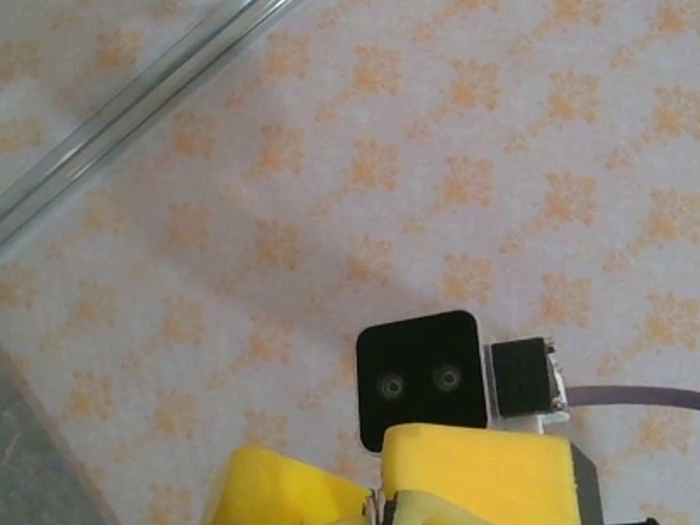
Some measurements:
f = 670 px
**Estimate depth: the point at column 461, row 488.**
Approximately 0.102 m.

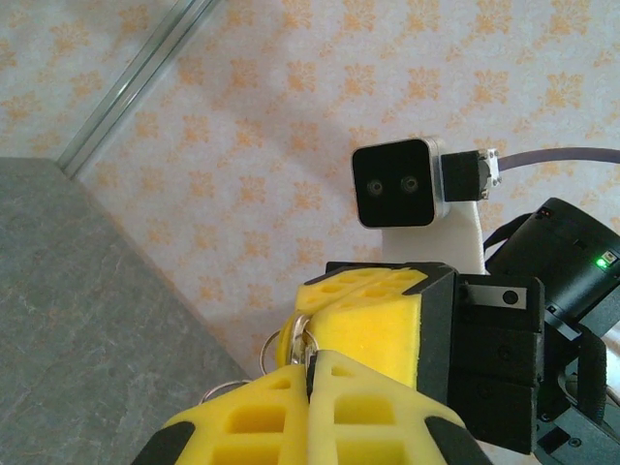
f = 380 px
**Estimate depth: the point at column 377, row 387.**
Approximately 0.074 m.

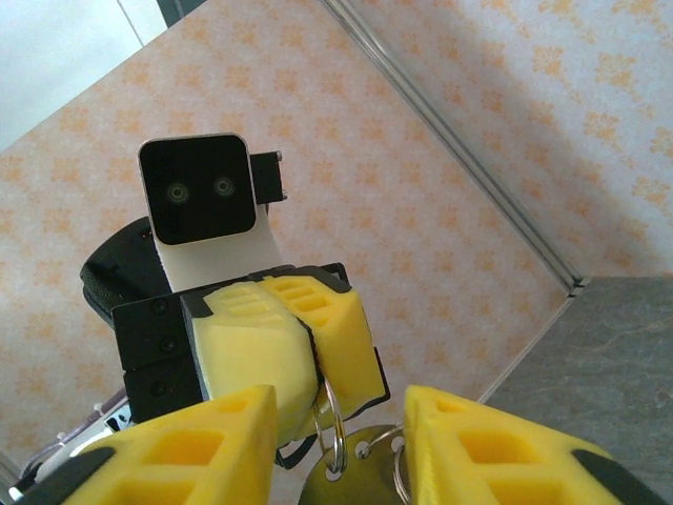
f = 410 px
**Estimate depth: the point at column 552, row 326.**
Approximately 0.798 m.

